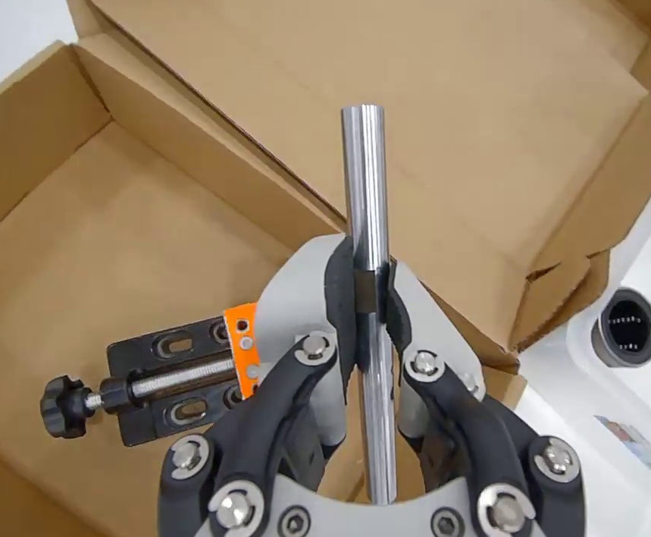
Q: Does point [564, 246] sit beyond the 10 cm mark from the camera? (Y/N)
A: Y.
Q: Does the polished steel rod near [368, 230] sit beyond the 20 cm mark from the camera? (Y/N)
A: N.
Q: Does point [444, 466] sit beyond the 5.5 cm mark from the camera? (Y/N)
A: Y.
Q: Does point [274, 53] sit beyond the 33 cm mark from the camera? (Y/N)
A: N.
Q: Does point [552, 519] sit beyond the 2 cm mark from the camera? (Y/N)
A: Y.
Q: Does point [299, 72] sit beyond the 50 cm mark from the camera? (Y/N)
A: N.
